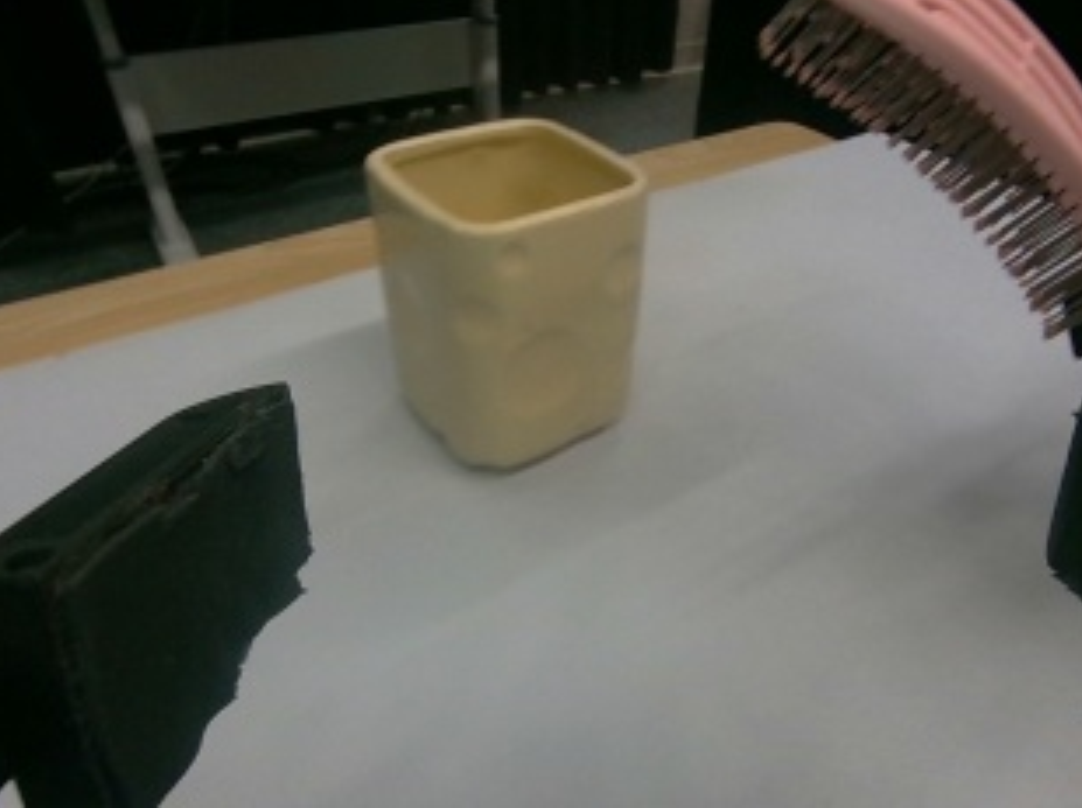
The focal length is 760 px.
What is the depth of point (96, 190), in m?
1.736
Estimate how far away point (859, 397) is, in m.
0.361
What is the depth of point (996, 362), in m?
0.389
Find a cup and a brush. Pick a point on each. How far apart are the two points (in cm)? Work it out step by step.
Cup: pixel (467, 257), depth: about 23.9 cm
Brush: pixel (908, 43), depth: about 15.5 cm
Gap across the image: about 11.0 cm
Depth gap = 23.9 - 15.5 = 8.4 cm
Total distance = sqrt(gap across the image^2 + depth gap^2) = sqrt(11.0^2 + 8.4^2) = 13.8 cm
